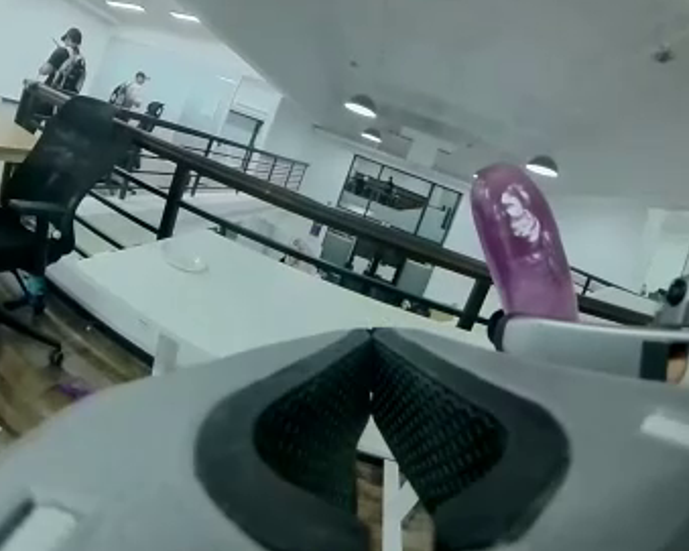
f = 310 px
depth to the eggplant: 0.157 m
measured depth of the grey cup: no grey cup in this image
